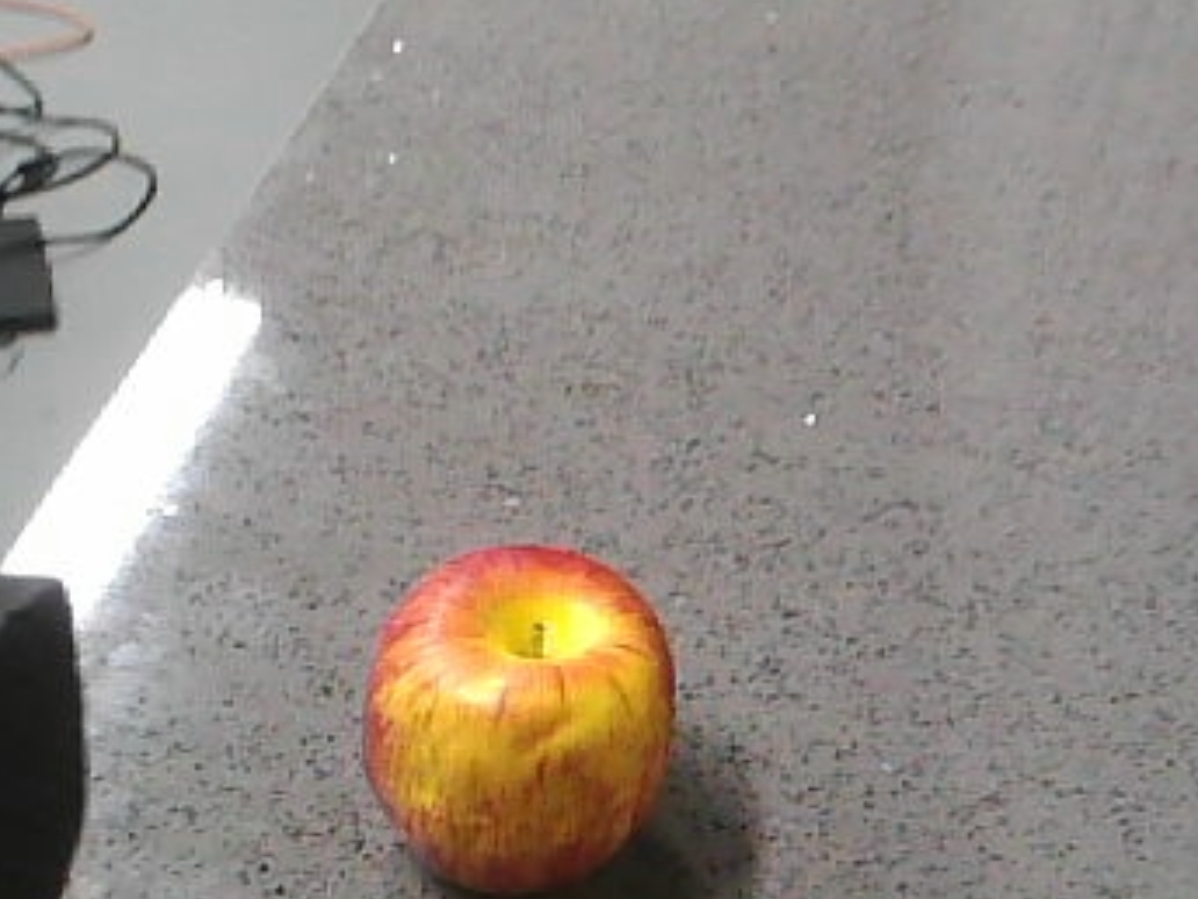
I'm curious how wide the apple is. Measure in cm.
About 6.9 centimetres.
